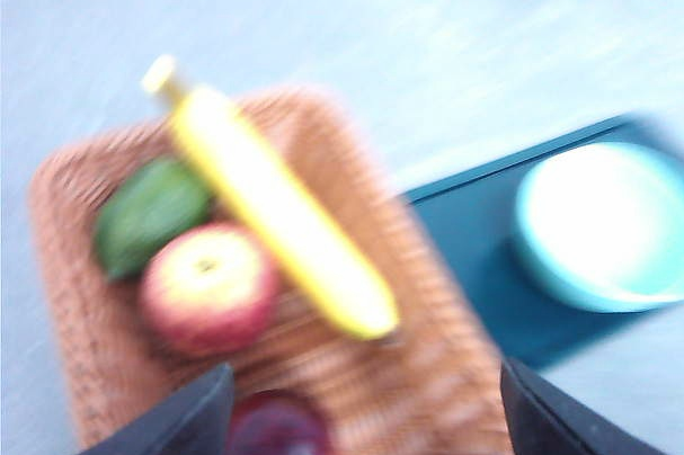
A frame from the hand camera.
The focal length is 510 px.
Prompt: What's the forward offset of the basket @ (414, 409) from the fingertips along the tool axis?
a: 15 centimetres
b: 7 centimetres
c: 31 centimetres
Response: a

Prompt: Do I correct left or right to get aligned with the dark tray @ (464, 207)?
a: left
b: right
Response: b

Prompt: Right or left: which way to slide the gripper toward the mint-green bowl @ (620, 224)?
a: right
b: left
Response: a

Prompt: Which way is the basket, left or right of the gripper jaws?
a: left
b: right
Response: b

Prompt: Compute the distance along the gripper's forward axis from the finger tips to the mint-green bowl.
a: 4 centimetres
b: 27 centimetres
c: 14 centimetres
d: 8 centimetres
Response: b

Prompt: Find the gripper-frame vertical offset from the pointing axis to the basket.
a: up 13 centimetres
b: down 13 centimetres
Response: b

Prompt: How far must I push the gripper forward so the fingertips line up with the dark tray?
a: 40 centimetres
b: 81 centimetres
c: 28 centimetres
d: 57 centimetres
Response: c

